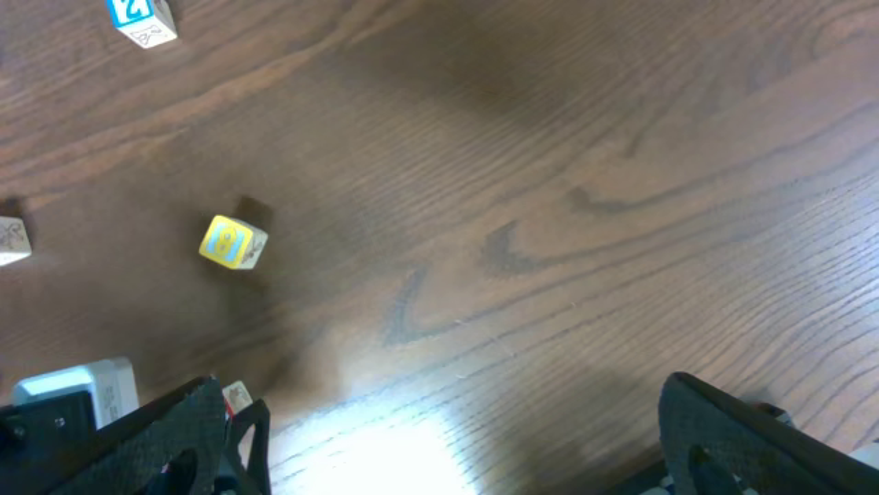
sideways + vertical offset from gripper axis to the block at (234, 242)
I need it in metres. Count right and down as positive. -0.14, 0.05
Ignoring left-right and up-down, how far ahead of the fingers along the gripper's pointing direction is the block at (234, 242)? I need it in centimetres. 21
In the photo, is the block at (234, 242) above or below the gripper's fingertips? above
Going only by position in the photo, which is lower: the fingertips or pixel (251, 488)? pixel (251, 488)
